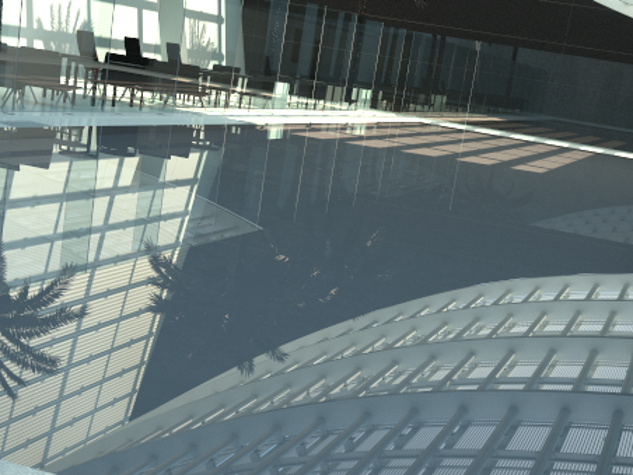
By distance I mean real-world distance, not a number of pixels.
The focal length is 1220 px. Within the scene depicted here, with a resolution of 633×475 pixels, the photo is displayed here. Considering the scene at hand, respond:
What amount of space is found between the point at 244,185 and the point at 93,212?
3.78 m

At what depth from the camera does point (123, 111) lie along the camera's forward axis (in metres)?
21.5

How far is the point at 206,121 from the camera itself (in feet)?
75.9

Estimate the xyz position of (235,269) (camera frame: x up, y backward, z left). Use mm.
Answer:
(-228, -8463, 556)

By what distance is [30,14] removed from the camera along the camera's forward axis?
712 inches

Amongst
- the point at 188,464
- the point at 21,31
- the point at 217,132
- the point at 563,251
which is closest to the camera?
the point at 188,464

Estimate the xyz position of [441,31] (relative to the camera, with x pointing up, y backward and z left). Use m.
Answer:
(6.70, -41.45, -4.13)

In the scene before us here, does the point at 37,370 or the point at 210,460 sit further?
the point at 37,370

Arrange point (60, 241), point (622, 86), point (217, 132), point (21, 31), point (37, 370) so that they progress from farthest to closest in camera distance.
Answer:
point (622, 86) > point (217, 132) > point (21, 31) > point (60, 241) > point (37, 370)

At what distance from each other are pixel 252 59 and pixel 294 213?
1546 centimetres

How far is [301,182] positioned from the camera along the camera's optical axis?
49.0 feet

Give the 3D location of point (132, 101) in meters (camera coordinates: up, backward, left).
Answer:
(2.33, -21.72, 3.21)

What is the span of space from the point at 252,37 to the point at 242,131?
505 cm

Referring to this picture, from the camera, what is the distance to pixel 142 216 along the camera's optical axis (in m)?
10.2

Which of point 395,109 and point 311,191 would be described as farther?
point 395,109

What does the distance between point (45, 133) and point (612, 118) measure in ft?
85.9

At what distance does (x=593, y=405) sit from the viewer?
244 inches

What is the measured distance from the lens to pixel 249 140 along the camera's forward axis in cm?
2022

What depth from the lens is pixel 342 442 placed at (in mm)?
4945

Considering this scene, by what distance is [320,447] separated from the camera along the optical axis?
4.83 metres

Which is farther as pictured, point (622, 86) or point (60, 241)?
point (622, 86)

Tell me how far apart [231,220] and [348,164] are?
313 inches

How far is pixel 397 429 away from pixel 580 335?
123 inches
